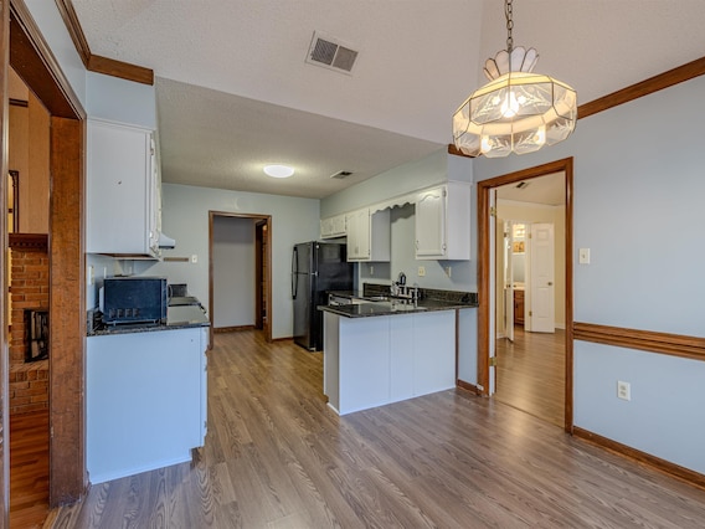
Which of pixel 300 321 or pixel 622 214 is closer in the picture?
pixel 622 214

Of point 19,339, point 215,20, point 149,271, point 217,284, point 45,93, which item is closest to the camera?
point 45,93

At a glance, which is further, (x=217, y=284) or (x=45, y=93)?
(x=217, y=284)

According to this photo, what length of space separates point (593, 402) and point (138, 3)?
3843 millimetres

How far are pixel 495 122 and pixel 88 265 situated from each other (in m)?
2.42

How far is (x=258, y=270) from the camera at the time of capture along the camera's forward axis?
7022 millimetres

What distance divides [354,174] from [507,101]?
122 inches

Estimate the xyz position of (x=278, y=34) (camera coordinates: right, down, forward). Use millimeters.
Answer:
(-456, -1424, 2208)

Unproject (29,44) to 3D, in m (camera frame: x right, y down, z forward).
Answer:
(-1.19, -0.81, 1.33)

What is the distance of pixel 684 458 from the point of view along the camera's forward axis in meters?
2.11

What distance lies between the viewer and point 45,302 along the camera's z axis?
10.6 feet

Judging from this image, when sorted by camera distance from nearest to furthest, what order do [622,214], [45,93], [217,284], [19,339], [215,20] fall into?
[45,93], [215,20], [622,214], [19,339], [217,284]

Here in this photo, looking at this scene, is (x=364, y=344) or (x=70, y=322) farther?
(x=364, y=344)

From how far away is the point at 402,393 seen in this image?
3375 mm

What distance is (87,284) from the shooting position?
2.03 meters

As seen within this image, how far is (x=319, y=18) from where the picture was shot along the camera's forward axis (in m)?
2.16

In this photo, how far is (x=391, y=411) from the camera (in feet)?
10.3

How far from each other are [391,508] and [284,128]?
2837 millimetres

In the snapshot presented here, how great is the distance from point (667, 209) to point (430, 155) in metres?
2.09

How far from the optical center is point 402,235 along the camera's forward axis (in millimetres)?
4694

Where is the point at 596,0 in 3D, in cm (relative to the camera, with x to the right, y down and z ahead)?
(145, -157, 208)

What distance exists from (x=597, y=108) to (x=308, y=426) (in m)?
3.26

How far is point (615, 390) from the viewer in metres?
2.46
